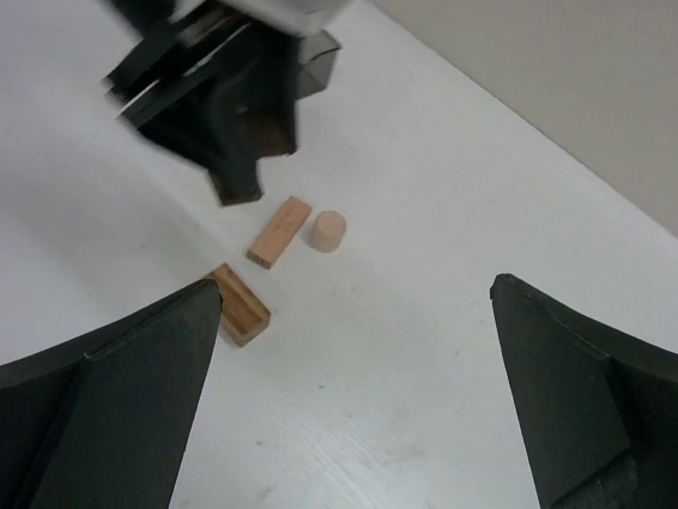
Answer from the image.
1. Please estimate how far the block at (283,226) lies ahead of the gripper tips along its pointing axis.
About 20.1 cm
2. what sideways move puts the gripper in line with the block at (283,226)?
Left by 7.7 cm
